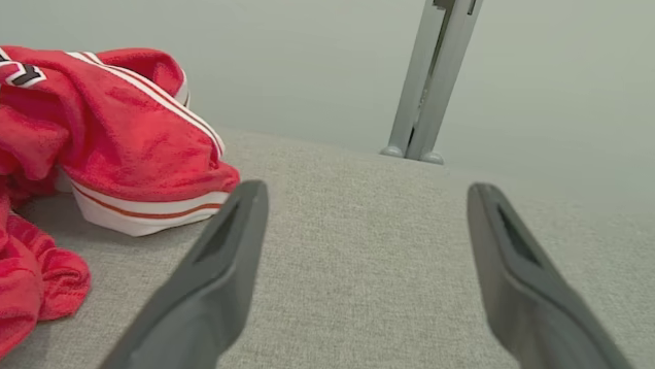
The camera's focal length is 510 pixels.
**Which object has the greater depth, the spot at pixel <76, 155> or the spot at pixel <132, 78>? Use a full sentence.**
When the spot at pixel <76, 155> and the spot at pixel <132, 78> are compared by camera distance, the farther is the spot at pixel <132, 78>.

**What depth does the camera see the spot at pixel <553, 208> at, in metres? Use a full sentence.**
The camera sees the spot at pixel <553, 208> at a depth of 0.450 meters.

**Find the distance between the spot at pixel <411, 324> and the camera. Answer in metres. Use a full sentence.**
From where the picture was taken, the spot at pixel <411, 324> is about 0.291 meters away.

